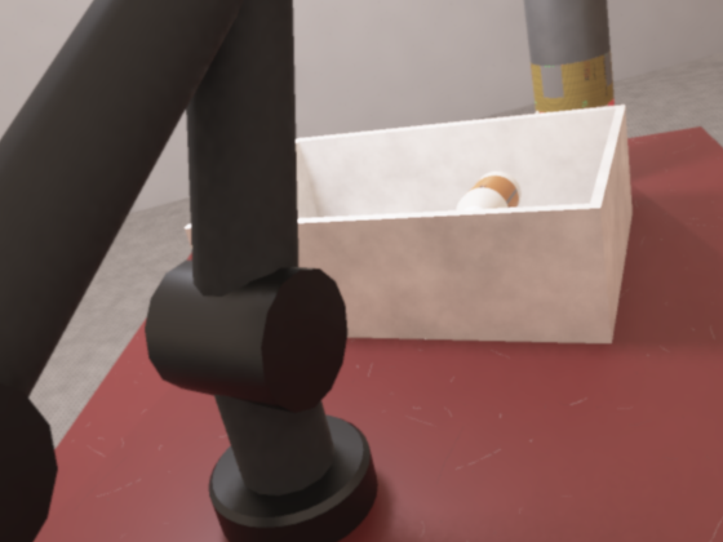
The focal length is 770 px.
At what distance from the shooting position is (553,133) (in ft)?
2.71

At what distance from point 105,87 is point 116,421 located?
16.17 inches

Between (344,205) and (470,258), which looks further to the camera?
(344,205)

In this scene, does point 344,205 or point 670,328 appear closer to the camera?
point 670,328

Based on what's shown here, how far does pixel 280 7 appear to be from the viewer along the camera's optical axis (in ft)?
1.43

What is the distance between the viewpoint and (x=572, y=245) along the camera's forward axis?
606mm

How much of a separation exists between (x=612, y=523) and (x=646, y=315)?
9.48 inches

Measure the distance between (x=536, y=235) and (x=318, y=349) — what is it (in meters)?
0.23

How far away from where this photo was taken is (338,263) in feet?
2.27

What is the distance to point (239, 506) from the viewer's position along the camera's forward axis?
0.49 m

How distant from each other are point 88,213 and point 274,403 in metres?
0.16

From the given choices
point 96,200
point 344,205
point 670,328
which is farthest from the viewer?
point 344,205

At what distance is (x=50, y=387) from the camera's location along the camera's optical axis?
6.805 ft

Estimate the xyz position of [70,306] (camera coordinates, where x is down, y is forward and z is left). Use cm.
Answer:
(1.5, 32.8, 12.6)

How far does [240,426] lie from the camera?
474mm

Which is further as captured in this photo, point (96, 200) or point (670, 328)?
point (670, 328)

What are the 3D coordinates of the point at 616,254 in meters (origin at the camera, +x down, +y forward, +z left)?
(-0.014, 0.684, -0.222)

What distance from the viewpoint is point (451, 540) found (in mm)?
480

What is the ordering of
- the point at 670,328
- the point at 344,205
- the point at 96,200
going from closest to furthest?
the point at 96,200 < the point at 670,328 < the point at 344,205

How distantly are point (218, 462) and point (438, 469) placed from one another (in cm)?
15.3

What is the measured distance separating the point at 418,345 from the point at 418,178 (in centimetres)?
27.8

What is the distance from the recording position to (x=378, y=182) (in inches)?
36.46

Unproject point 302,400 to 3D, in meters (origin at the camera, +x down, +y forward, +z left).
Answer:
(0.077, 0.454, 0.035)
